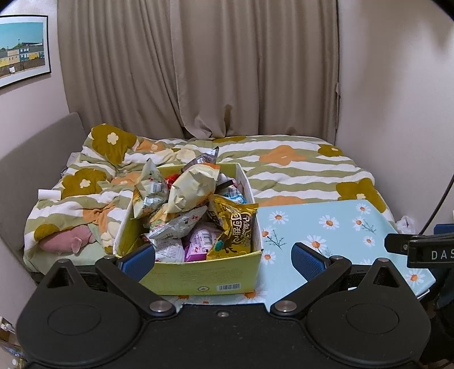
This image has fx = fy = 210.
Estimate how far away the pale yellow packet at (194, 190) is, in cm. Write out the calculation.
Actual size ≈ 5.7 cm
Edges: (181, 174), (203, 201)
Size in the image = √((203 - 181)² + (201 - 174)²) = 35 px
Depth = focal length × actual size / size in the image = 210 × 5.7 / 35 = 34.2 cm
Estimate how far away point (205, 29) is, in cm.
107.5
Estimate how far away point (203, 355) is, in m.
0.04
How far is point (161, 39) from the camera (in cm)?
109.8
